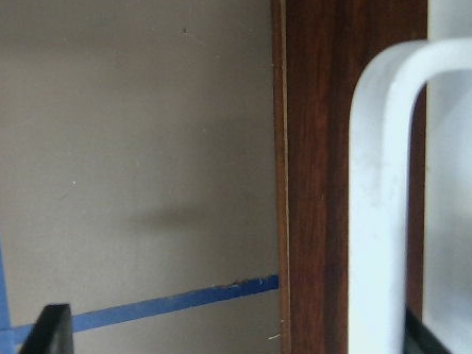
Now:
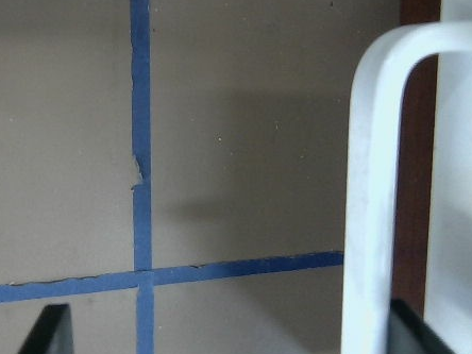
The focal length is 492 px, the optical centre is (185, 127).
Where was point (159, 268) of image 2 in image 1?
[20, 325]
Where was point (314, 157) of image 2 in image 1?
[183, 191]
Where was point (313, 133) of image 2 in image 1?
[178, 166]
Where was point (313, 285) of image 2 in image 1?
[196, 324]
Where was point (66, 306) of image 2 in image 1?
on the gripper
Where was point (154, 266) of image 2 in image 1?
[13, 324]
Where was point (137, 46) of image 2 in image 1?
out of view
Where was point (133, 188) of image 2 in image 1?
out of view
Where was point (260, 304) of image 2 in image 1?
[140, 350]
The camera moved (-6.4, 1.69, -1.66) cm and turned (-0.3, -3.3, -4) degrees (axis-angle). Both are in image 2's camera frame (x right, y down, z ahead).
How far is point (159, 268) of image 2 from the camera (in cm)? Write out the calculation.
In image 1: (20, 325)
Lens distortion: small
Without the rotation = (20, 325) rotated by (0.3, 3.3, 4) degrees = (38, 308)
Parallax in x = 38 - 159 = -121 px
Pixels from centre = 38 - 185 = -147 px
Depth = (focal length × move right - pixels from centre × move ahead) / parallax = (492 × (-6.4) - (-147) × (-1.66)) / (-121) = (-3148.8 - 244.02) / (-121) = -3392.82 / (-121) = 28.0 cm
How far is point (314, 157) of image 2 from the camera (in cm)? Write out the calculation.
In image 1: (183, 191)
Lens distortion: small
Without the rotation = (183, 191) rotated by (0.3, 3.3, 4) degrees = (207, 189)
Parallax in x = 207 - 314 = -107 px
Pixels from centre = 207 - 185 = 22 px
Depth = (focal length × move right - pixels from centre × move ahead) / parallax = (492 × (-6.4) - 22 × (-1.66)) / (-107) = (-3148.8 - (-36.52)) / (-107) = -3112.28 / (-107) = 29.1 cm
